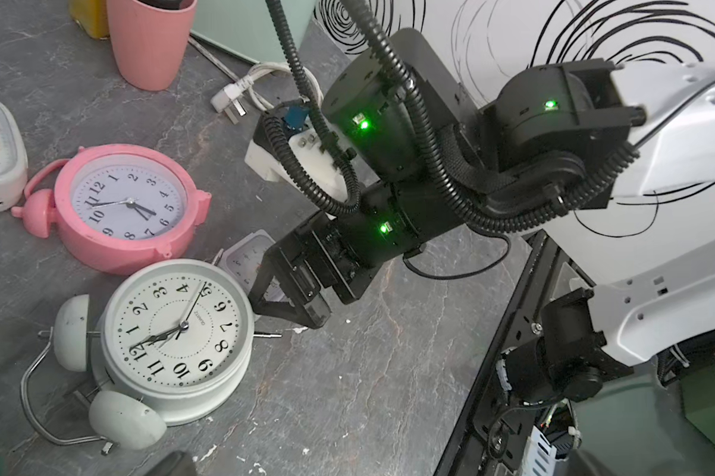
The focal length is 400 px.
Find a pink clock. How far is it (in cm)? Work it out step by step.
Location: (125, 204)
Opposite edges: (81, 261), (145, 148)
Span in pixels = sqrt((145 - 81)^2 + (261 - 148)^2) = 130 px
Physical span ≈ 10.7 cm
Distance = focal length * physical span / span in pixels = 400 * 10.7 / 130 = 32.9 cm
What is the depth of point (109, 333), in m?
0.28
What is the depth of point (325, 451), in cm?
35.2
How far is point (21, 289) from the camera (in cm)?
30.1
